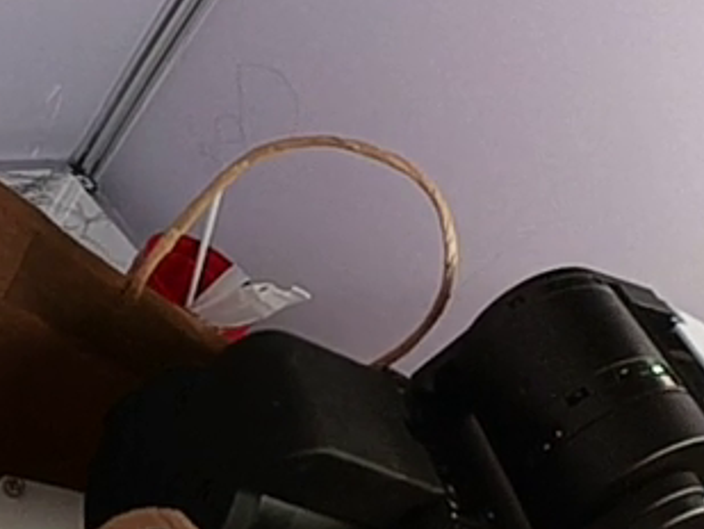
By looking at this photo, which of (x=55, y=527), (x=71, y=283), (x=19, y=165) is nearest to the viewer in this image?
(x=55, y=527)

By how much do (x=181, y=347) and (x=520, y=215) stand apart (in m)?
0.536

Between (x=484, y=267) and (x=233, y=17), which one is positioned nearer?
(x=484, y=267)

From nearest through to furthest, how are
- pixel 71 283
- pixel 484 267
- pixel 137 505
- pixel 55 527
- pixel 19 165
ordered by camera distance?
pixel 137 505 → pixel 55 527 → pixel 71 283 → pixel 484 267 → pixel 19 165

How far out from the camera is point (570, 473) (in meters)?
0.183

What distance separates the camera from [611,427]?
18.3 centimetres

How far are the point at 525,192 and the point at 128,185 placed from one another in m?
0.496

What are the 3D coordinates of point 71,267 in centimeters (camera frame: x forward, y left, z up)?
(24.1, 9.2, -0.1)

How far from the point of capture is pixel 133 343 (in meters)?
0.260

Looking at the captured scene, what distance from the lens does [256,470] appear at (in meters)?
0.150

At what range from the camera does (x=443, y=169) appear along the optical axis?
771 mm

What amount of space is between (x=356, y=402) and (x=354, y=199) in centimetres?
64.4

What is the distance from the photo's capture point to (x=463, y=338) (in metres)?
0.223

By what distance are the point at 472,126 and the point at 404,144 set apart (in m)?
0.075

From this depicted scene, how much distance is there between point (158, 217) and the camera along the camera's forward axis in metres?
0.928

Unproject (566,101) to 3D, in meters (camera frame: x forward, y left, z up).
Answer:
(0.712, -0.207, 0.154)

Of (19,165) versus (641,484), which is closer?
(641,484)

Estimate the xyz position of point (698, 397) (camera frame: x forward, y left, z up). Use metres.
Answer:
(0.200, -0.098, -0.036)

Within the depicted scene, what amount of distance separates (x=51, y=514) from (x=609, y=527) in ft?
0.554

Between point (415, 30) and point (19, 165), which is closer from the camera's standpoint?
point (415, 30)

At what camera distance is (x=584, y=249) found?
28.33 inches

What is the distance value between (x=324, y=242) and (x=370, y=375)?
2.094 feet

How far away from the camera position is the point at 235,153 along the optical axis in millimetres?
873
